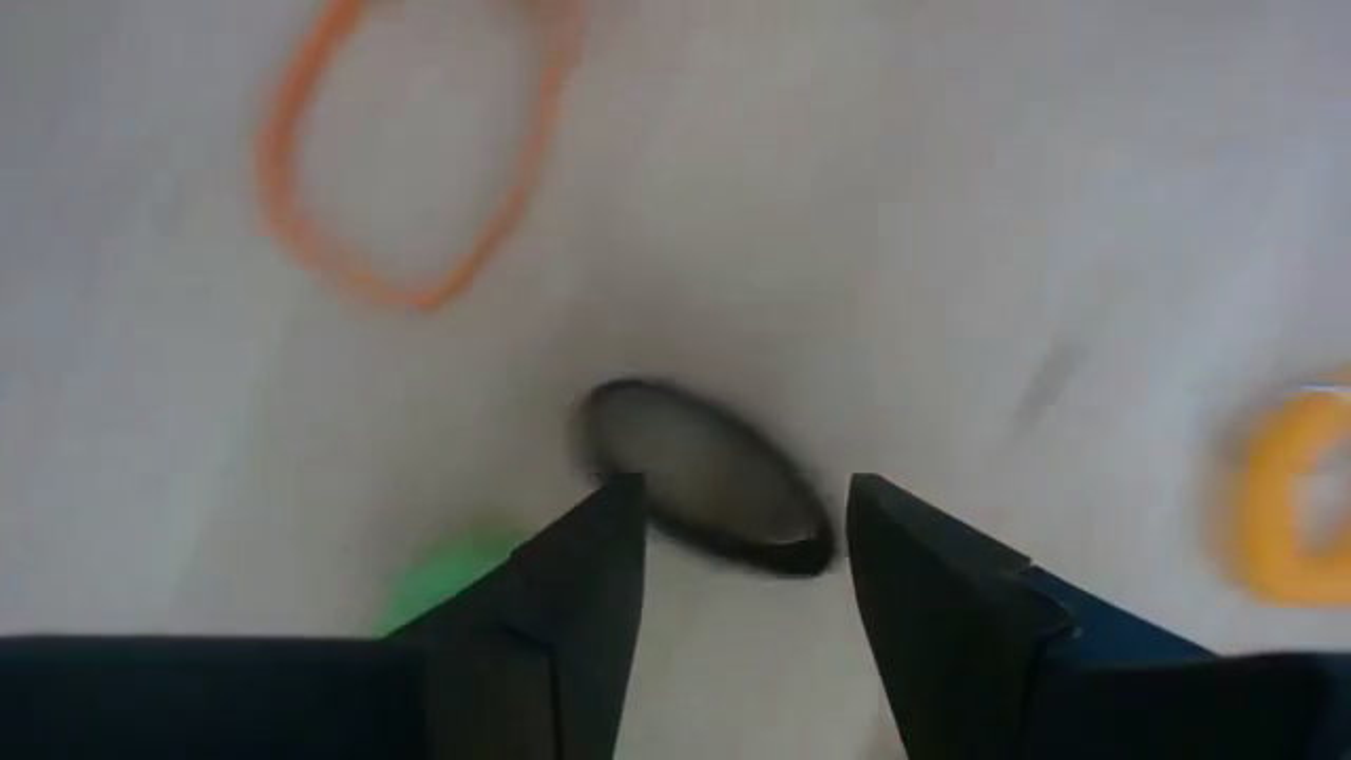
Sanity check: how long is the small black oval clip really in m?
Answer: 0.059
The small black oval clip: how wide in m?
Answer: 0.027
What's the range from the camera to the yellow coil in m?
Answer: 0.153
